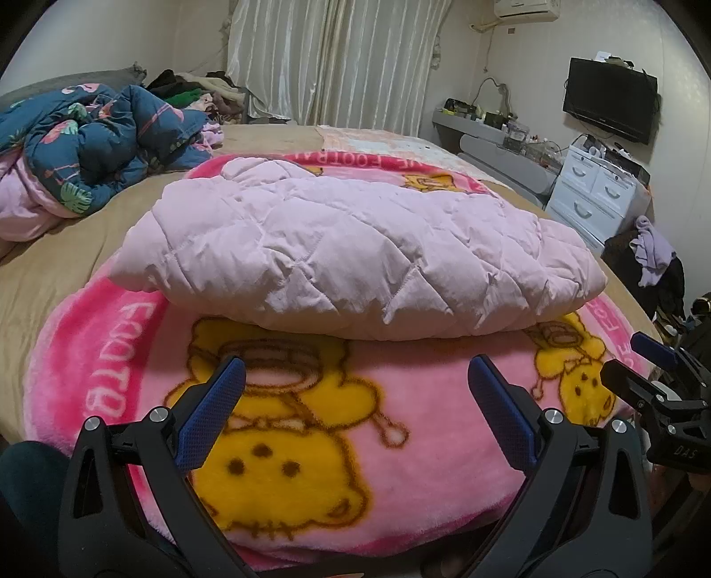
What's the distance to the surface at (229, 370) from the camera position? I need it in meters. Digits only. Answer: 0.096
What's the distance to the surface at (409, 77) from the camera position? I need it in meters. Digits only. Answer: 2.262
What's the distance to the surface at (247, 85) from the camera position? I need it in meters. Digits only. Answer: 2.060
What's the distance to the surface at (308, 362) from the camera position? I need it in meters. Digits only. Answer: 0.237
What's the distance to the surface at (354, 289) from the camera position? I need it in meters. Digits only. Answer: 0.209
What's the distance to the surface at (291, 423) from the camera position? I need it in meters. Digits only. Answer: 0.194
